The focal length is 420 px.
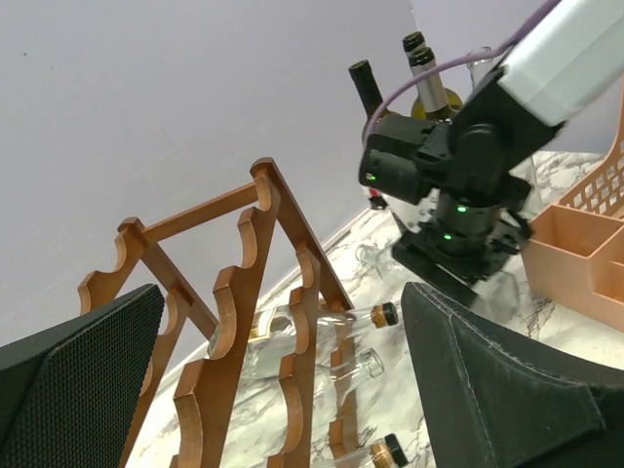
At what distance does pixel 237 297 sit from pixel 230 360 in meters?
0.051

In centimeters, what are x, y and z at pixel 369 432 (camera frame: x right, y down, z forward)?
(6.2, 21.7, 45.8)

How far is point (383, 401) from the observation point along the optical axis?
0.483 metres

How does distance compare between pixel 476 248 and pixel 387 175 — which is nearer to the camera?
pixel 387 175

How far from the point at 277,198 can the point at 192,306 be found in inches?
9.21

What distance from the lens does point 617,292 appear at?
434 mm

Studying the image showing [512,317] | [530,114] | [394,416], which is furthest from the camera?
[512,317]

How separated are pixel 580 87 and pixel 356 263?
48.9 cm

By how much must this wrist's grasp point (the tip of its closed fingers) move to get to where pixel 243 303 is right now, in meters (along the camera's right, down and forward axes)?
(-0.042, 0.033, 0.176)

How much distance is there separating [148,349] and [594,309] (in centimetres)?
46.5

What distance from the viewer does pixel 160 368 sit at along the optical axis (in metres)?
0.510

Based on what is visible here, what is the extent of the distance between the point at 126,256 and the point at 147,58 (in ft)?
0.926

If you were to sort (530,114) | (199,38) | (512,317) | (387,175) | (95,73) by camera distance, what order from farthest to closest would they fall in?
(199,38)
(95,73)
(512,317)
(387,175)
(530,114)

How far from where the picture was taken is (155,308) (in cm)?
14.1

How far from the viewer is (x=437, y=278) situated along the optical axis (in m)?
0.447

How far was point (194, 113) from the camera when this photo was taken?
0.638m

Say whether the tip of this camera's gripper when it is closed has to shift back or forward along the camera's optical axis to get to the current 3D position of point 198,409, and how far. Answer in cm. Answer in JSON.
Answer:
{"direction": "forward", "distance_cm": 9.1}

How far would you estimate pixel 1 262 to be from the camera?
0.541 metres

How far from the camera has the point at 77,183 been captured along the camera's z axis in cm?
56.9

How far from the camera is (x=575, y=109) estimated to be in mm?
271

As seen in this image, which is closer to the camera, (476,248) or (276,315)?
(476,248)

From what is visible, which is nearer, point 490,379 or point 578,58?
point 490,379

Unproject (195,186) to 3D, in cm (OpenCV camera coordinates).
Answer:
(-18.4, -7.4, 66.3)

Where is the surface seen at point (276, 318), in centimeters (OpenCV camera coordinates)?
(-4.7, 11.1, 55.4)

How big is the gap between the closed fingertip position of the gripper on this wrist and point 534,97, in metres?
0.228

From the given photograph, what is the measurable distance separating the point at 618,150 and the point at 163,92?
0.600 meters

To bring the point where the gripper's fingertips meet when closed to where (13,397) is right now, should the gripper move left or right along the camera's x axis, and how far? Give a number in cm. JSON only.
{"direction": "left", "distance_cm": 3.9}
